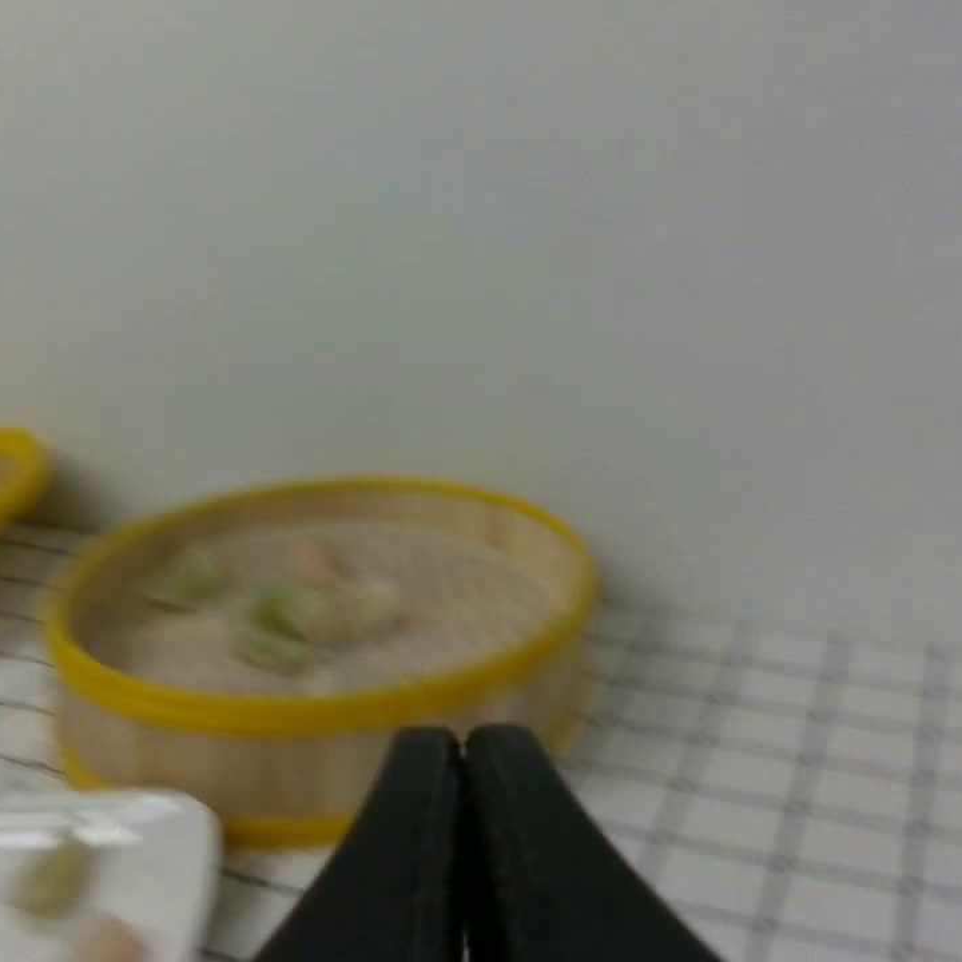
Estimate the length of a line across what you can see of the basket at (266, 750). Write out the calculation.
Real size ≈ 21.8 cm
Opposite edges: (61, 688), (583, 634)
Size in pixels = √((583 − 61)² + (688 − 634)²) = 525 px
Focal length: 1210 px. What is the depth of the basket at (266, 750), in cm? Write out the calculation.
Depth = focal length × real size / size in pixels = 1210 × 21.8 / 525 = 50.2 cm
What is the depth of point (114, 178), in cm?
64.6
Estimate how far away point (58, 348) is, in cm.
70.4
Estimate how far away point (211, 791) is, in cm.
47.7
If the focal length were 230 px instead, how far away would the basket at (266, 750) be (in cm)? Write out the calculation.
Depth = focal length × real size / size in pixels = 230 × 21.8 / 525 = 9.6 cm
